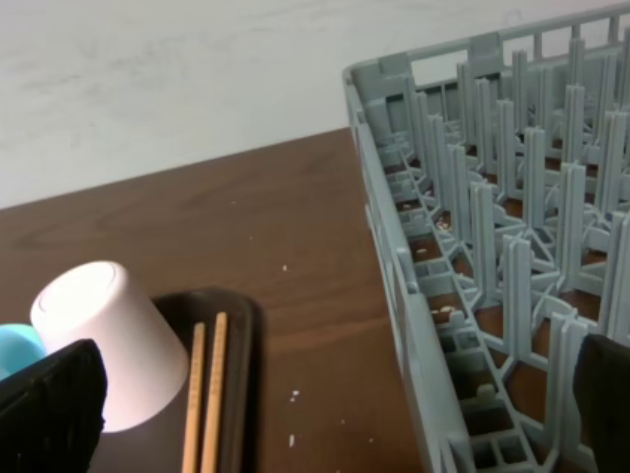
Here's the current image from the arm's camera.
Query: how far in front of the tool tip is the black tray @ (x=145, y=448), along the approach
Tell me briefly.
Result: 12.1 cm or so.
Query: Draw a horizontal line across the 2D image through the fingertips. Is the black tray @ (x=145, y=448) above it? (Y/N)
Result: N.
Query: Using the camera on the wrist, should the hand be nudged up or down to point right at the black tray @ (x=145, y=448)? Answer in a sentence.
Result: The gripper should go down.
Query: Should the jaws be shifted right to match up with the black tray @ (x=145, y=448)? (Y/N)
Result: N
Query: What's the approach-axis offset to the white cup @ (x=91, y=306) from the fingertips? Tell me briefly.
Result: Something like 14.6 cm.
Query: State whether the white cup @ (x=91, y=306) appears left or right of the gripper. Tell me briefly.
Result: Left!
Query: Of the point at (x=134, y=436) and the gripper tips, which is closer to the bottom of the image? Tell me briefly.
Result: The point at (x=134, y=436) is nearer the bottom of the image than the gripper tips.
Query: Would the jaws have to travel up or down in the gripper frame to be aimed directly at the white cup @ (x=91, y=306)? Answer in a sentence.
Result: Shift down.
